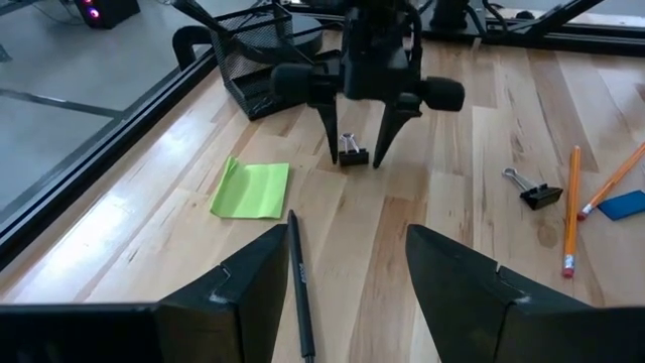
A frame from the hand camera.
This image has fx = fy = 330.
[request] To decrease the gap between the orange pencil at 586,212 and the black pen at 307,348 by moving only the orange pencil at 586,212, do I sweep it right or left in the image?
[reply] left
[request] If this photo were mirrored top-to-bottom, would the black pen at 307,348 appear on the left or right of the orange pencil at 586,212?
[reply] left
